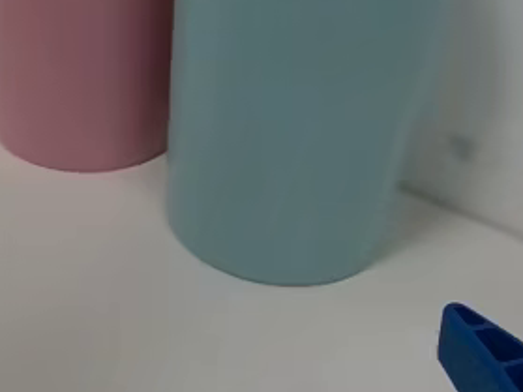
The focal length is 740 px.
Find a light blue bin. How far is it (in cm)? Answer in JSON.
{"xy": [308, 34], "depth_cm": 36.2}
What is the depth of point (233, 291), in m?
0.442
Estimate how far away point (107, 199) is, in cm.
51.6
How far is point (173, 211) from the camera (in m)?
0.484
